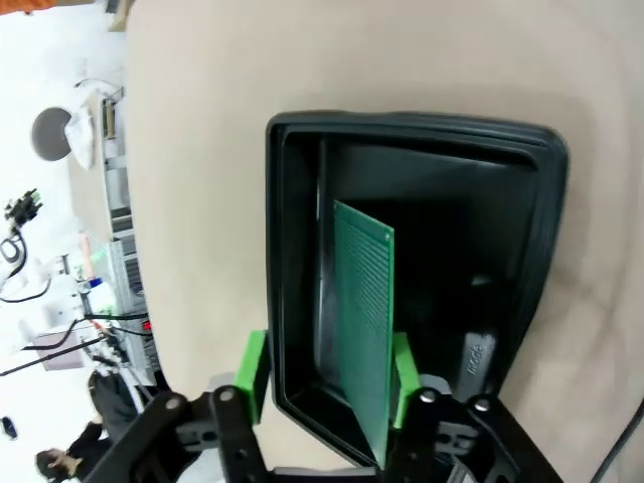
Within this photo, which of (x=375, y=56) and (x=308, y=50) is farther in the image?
(x=308, y=50)

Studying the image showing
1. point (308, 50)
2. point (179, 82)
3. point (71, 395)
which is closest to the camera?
point (308, 50)

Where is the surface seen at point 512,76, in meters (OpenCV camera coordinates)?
(0.075, -0.068, 0.115)

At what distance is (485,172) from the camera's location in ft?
0.44

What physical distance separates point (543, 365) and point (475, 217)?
73mm

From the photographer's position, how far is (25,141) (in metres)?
2.00

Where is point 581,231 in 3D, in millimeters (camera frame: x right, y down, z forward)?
(99, -7, 112)

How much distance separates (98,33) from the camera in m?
2.19

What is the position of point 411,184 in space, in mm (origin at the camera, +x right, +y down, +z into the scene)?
(41, -31, 160)

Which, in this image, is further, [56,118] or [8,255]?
[56,118]

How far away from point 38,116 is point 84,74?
149.9 centimetres

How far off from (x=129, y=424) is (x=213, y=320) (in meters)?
1.48

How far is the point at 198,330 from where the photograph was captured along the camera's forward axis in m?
0.38

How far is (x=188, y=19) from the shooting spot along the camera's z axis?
26.5 cm

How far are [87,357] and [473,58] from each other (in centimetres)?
293.8

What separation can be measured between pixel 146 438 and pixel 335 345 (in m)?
0.15

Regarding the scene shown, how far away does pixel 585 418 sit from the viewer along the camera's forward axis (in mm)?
119

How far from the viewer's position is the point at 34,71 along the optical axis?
1906 millimetres

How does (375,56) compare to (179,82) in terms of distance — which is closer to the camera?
(375,56)

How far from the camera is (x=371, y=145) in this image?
169mm

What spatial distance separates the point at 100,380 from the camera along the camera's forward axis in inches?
55.04

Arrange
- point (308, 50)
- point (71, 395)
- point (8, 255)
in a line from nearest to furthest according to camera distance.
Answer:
1. point (308, 50)
2. point (8, 255)
3. point (71, 395)

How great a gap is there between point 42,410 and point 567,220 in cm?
324.7
